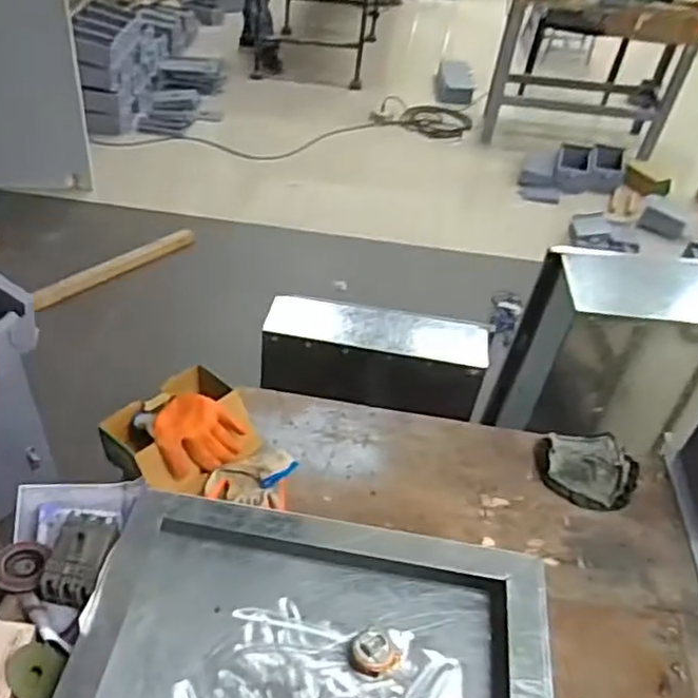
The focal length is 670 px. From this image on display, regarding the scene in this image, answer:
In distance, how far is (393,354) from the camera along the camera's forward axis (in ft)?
5.205

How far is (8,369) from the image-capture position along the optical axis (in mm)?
1731

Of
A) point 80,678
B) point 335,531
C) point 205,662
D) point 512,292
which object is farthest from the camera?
point 512,292

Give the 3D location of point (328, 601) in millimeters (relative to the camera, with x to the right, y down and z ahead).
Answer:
(-32, 371, 932)

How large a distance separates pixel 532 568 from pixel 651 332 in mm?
1096

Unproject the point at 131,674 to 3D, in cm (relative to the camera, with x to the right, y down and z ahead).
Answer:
(-29.3, 44.0, 81.3)

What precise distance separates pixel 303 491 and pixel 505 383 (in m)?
0.970

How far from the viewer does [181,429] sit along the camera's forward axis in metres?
1.092

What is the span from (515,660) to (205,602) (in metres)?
0.423

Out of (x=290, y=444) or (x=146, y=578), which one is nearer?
(x=146, y=578)

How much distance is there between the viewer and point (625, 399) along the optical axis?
80.69 inches

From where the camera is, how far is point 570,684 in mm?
902

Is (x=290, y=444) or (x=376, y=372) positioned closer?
(x=290, y=444)

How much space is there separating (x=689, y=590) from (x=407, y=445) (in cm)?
48.1

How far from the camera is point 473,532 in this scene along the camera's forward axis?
1.108 m

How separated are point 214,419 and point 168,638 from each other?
38.9 centimetres

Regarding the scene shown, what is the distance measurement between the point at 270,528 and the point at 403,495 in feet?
0.885

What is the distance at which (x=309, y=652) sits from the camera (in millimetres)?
863

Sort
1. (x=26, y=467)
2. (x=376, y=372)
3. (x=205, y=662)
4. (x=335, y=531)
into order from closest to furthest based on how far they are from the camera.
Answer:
(x=205, y=662) → (x=335, y=531) → (x=376, y=372) → (x=26, y=467)

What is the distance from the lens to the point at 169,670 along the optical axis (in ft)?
2.701

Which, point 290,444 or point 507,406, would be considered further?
point 507,406

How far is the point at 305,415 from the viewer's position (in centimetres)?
126.7

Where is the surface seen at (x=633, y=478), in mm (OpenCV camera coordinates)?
(484, 238, 1226)
